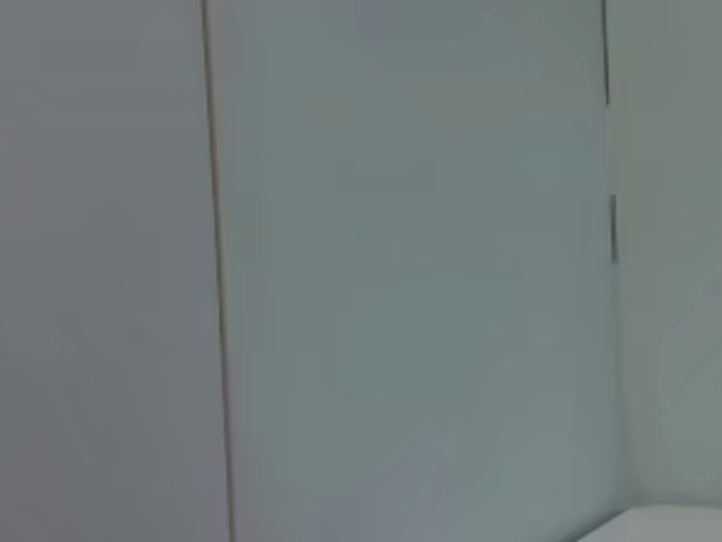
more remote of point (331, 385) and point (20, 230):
point (331, 385)
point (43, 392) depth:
552 millimetres
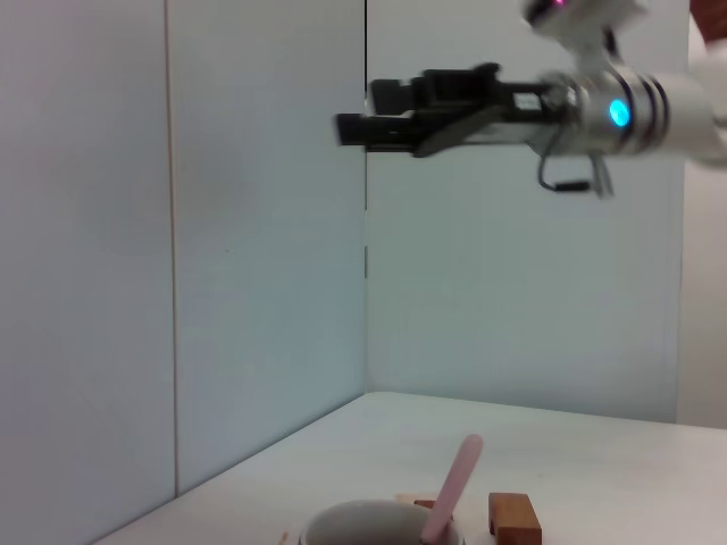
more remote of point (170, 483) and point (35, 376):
point (170, 483)
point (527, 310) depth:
911 millimetres
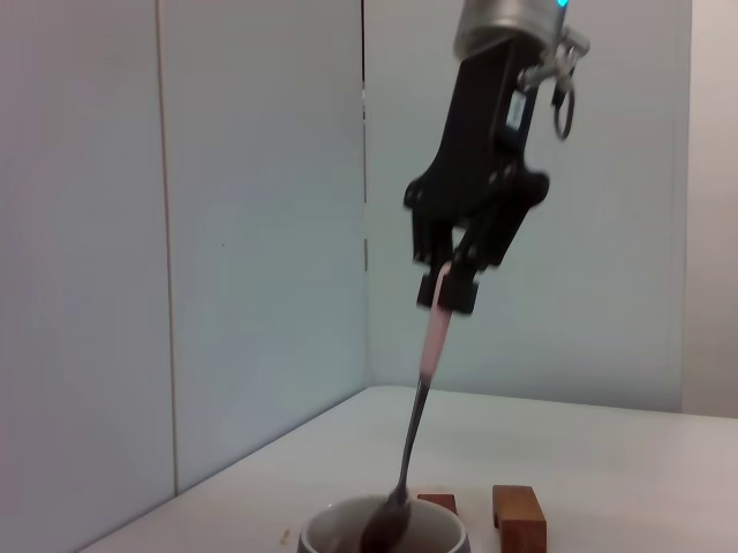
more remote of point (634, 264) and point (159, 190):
point (634, 264)
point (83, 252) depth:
510 millimetres
